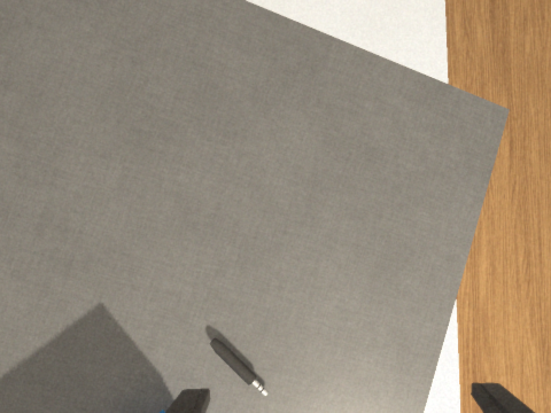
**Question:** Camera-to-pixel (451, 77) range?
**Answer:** 119.6 cm.

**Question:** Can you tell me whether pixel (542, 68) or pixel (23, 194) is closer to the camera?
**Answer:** Pixel (23, 194).

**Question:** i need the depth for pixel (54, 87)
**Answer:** 23.7 cm.

